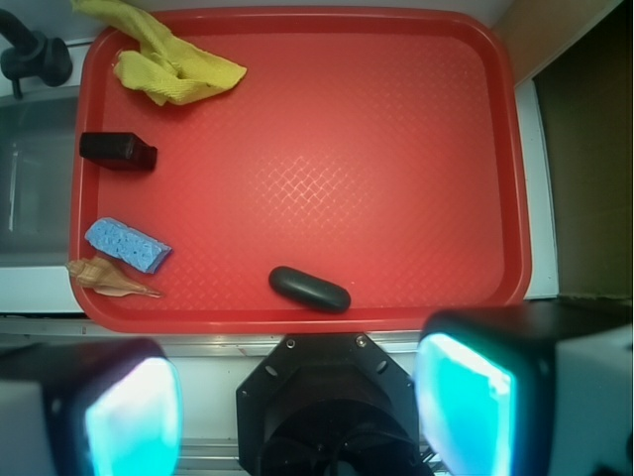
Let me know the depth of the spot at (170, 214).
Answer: Depth: 28.9 cm.
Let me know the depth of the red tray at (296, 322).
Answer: Depth: 27.1 cm.
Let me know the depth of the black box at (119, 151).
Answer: Depth: 25.4 cm.
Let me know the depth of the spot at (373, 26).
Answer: Depth: 29.7 cm.
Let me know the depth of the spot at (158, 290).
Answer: Depth: 28.4 cm.
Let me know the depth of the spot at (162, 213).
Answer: Depth: 28.9 cm.
